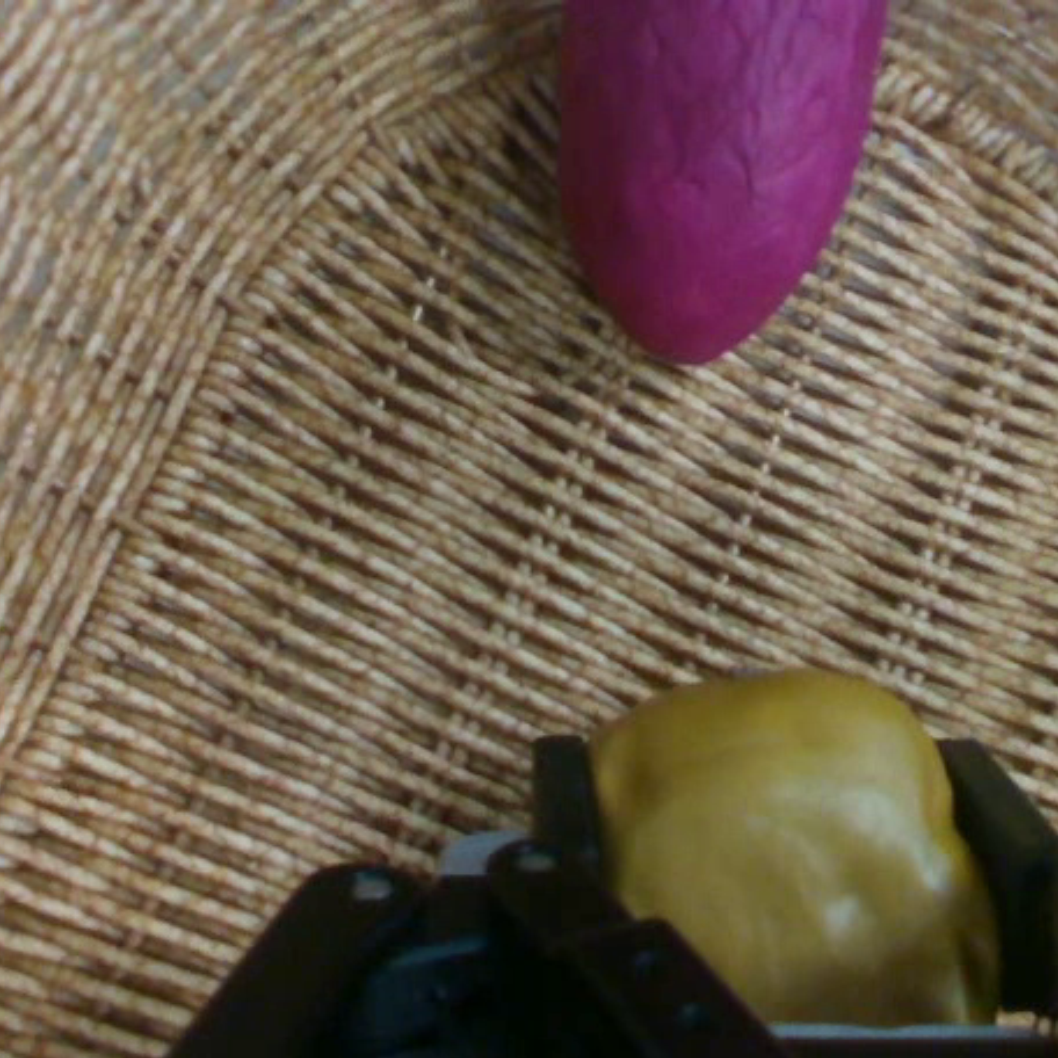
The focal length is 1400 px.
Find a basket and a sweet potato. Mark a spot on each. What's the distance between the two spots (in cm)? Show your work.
Basket: at (133, 581), depth ≈ 21.7 cm
Sweet potato: at (715, 151), depth ≈ 19.4 cm
Difference in the image plane ≈ 10.5 cm
Depth difference = 21.7 − 19.4 = 2.3 cm
Straight-line distance = √(difference in the image plane² + depth difference²) = √(10.5² + 2.3²) = 10.7 cm
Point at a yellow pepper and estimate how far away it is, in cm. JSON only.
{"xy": [796, 841], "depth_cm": 14.6}
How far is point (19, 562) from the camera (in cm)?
21.0
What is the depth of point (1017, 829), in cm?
15.0
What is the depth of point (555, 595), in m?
0.224
